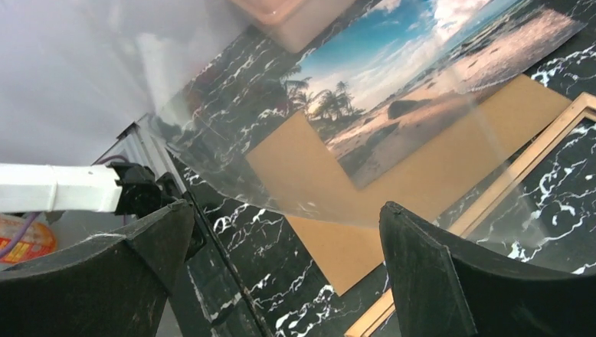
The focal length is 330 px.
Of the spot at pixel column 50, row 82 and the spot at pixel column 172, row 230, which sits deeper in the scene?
The spot at pixel column 50, row 82

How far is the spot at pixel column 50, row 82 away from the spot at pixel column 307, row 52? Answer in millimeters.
About 508mm

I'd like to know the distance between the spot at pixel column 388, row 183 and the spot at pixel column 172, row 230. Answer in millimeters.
About 406mm

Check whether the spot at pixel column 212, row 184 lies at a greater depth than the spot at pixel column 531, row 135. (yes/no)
Yes

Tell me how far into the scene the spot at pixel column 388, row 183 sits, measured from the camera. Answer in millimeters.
About 489mm

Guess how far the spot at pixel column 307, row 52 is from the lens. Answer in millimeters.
About 667mm

